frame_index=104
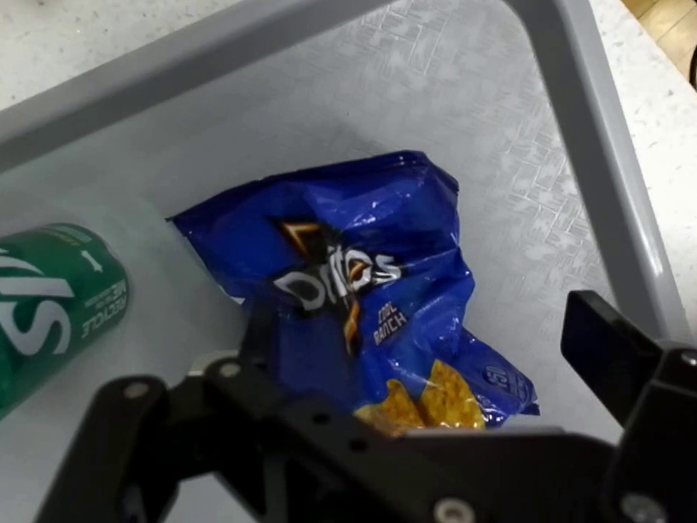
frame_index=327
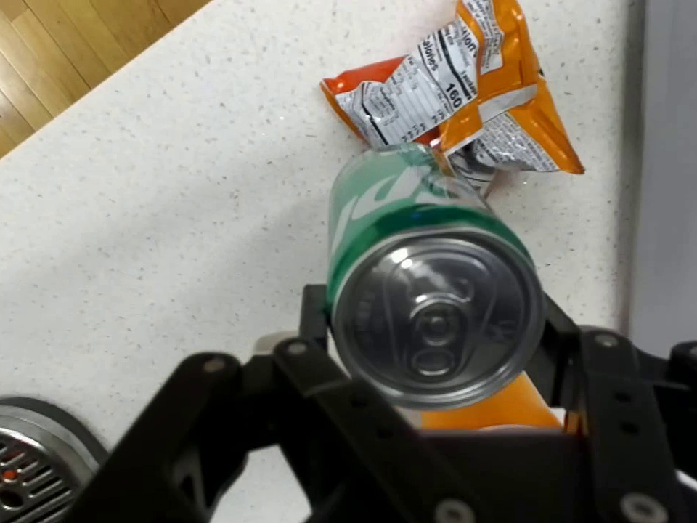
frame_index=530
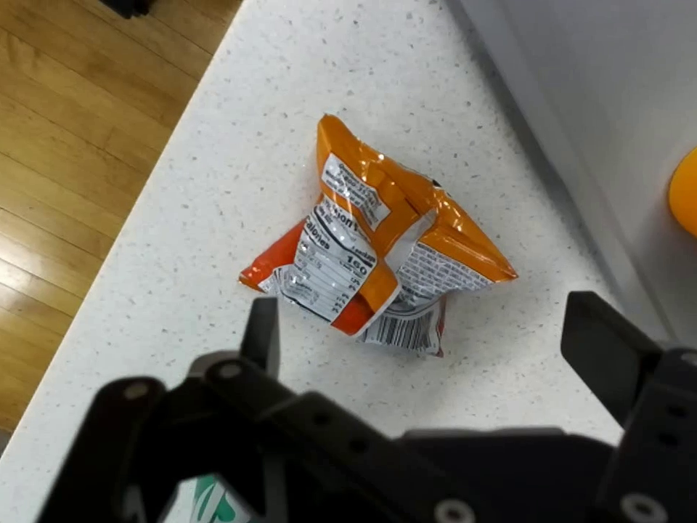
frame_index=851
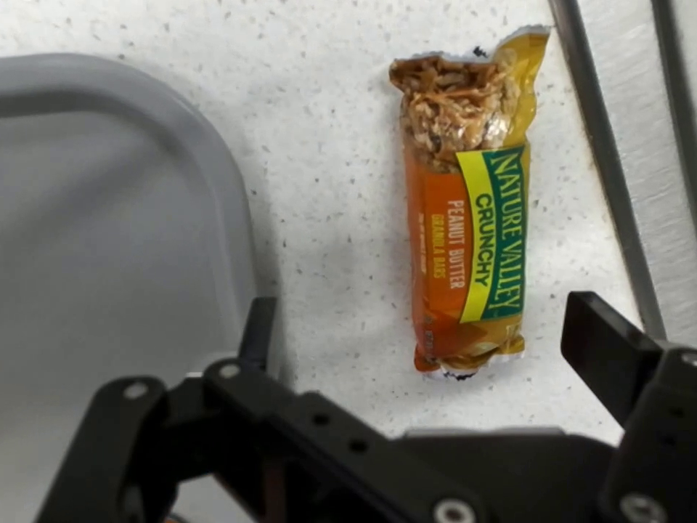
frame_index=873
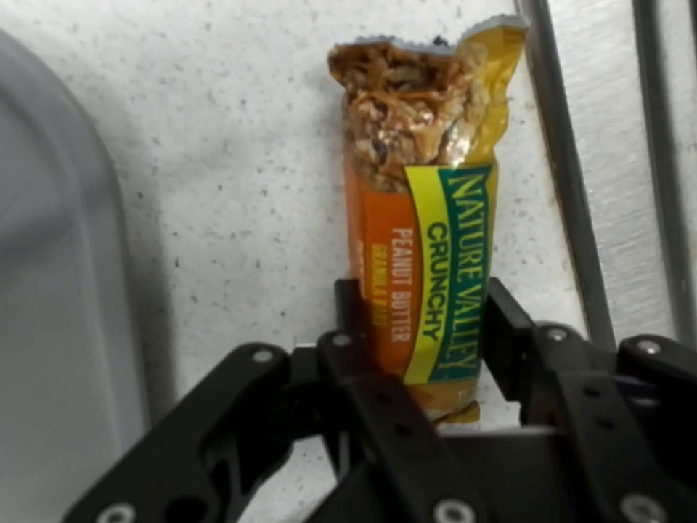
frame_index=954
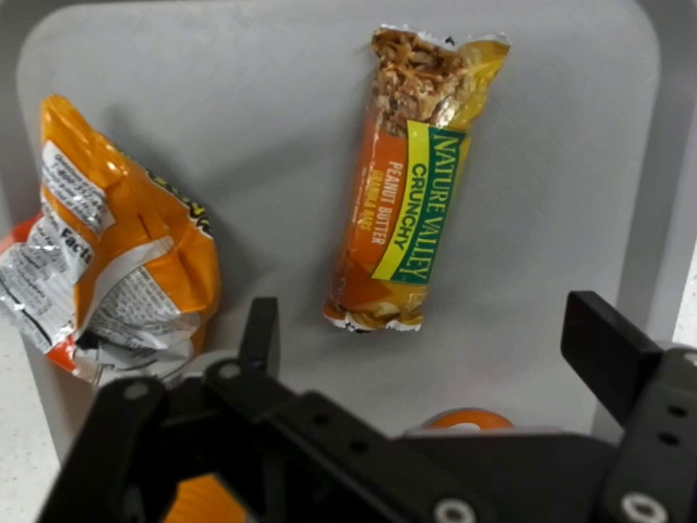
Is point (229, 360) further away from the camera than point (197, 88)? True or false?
false
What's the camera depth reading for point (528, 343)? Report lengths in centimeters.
26.6 centimeters
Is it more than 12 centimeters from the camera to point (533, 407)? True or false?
true
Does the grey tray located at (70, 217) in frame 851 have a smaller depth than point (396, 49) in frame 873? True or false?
false
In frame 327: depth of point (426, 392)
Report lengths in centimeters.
14.3 centimeters
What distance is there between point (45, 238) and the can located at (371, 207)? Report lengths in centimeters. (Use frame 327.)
27.7 centimeters
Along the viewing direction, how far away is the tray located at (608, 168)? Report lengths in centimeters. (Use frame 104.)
24.3 centimeters
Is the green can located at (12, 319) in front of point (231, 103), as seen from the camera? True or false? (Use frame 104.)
true
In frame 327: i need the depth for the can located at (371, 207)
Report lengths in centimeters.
15.1 centimeters
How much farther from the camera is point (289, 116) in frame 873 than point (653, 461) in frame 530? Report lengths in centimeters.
7.1 centimeters
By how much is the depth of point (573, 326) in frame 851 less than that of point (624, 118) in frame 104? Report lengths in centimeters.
7.9 centimeters
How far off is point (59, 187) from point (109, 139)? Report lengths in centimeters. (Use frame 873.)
2.3 centimeters
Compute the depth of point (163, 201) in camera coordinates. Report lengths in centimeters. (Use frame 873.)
16.0 centimeters
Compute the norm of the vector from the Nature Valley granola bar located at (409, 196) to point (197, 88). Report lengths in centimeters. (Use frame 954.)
10.1 centimeters
